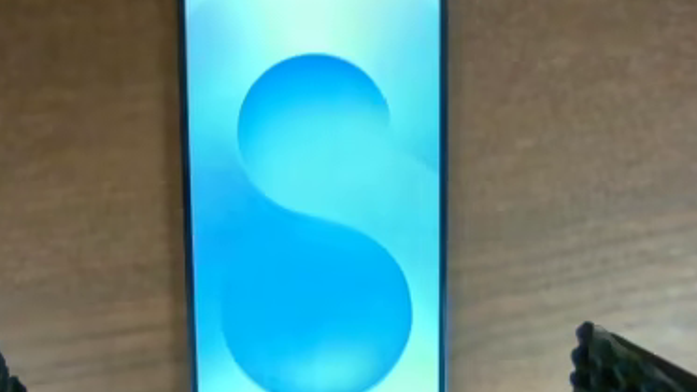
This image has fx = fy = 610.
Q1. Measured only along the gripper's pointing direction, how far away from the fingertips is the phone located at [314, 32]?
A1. approx. 0.099 meters

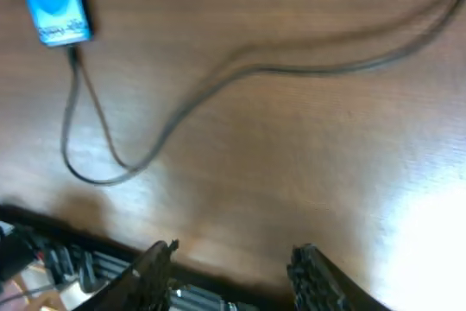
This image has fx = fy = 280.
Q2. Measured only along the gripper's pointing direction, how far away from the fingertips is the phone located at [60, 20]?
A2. approx. 0.241 meters

